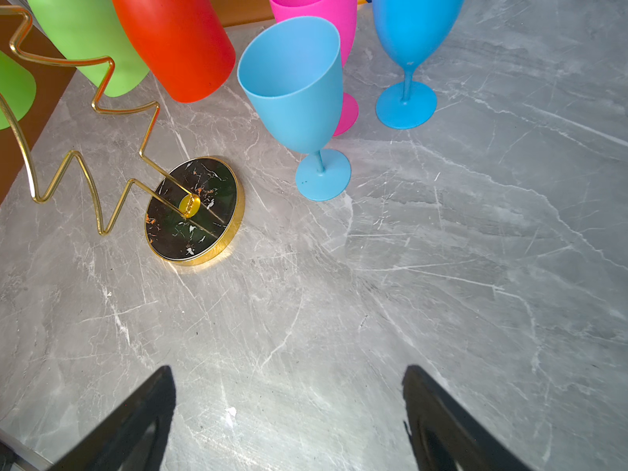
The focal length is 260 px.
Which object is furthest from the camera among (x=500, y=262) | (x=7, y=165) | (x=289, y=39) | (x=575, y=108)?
(x=7, y=165)

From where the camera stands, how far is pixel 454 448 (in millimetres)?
72

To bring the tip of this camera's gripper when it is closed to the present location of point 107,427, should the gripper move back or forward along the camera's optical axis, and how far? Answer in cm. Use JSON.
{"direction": "back", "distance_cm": 3.2}

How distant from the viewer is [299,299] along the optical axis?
311 mm

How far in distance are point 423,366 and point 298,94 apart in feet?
0.84

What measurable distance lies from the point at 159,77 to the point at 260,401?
32.4 centimetres

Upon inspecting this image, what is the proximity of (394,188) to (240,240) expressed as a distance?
0.21 m

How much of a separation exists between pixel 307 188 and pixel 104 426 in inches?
12.18

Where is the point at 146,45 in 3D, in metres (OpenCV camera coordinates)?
(-0.140, -0.150, 0.204)

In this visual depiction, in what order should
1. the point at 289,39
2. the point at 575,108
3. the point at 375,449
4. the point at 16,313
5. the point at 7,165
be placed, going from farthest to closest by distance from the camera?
the point at 7,165, the point at 16,313, the point at 575,108, the point at 375,449, the point at 289,39

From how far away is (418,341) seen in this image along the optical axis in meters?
0.28

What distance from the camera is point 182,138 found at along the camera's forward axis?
0.44 metres

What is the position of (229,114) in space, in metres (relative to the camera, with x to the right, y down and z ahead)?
(-0.147, -0.194, 0.433)

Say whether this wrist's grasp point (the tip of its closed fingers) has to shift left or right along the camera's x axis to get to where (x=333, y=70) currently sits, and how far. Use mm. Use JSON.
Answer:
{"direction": "right", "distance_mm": 24}

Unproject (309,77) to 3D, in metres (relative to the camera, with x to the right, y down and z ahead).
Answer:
(-0.006, -0.146, 0.257)

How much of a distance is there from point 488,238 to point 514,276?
0.131 feet

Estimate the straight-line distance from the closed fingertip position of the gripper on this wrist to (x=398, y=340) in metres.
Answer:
0.21

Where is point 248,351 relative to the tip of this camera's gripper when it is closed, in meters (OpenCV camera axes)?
(-0.067, 0.078, 0.208)

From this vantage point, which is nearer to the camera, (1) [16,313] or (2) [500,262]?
(2) [500,262]

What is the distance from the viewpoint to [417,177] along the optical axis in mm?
329

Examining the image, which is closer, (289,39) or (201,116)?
(289,39)

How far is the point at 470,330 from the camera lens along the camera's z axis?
0.27 metres

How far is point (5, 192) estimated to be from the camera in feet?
1.74

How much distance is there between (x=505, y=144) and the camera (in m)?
0.32

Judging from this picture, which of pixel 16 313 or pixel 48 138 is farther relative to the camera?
pixel 48 138

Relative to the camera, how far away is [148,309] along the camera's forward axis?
347 mm

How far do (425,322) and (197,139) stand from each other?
41.8 cm
